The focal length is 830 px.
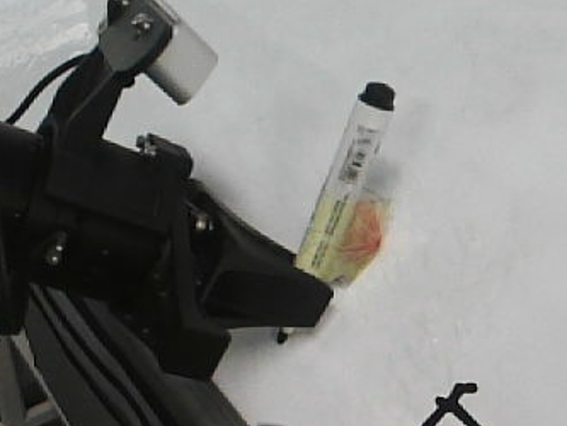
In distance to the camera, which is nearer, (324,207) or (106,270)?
(106,270)

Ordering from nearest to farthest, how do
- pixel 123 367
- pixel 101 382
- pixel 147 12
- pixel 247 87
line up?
pixel 147 12 < pixel 247 87 < pixel 123 367 < pixel 101 382

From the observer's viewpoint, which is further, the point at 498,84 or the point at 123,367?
the point at 123,367

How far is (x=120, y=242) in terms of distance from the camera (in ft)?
1.015

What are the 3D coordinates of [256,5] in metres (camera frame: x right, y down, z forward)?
(-0.015, -0.110, 0.455)

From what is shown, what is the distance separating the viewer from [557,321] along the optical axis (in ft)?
1.034

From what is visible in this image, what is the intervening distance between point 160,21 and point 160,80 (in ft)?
0.065

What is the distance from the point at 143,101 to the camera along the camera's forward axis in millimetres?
488

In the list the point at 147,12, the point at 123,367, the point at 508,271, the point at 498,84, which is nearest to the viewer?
the point at 147,12

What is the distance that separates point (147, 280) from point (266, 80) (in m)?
0.160

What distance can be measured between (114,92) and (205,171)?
14.8 cm

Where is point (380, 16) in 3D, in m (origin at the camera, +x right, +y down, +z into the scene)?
(0.046, -0.093, 0.404)

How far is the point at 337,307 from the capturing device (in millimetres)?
373

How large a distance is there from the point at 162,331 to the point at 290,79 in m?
0.179

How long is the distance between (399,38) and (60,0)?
27.4 cm

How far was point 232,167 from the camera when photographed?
433mm

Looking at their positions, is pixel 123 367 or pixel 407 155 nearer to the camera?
pixel 407 155

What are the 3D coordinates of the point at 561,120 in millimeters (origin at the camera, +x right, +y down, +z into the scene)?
(109, -36, 337)

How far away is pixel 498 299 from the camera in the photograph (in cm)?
33.1

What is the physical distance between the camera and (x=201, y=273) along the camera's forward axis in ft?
1.081

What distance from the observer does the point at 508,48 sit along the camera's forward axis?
0.359 metres

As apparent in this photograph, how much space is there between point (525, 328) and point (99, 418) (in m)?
0.444

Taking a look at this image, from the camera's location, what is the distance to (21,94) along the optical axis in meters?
0.560
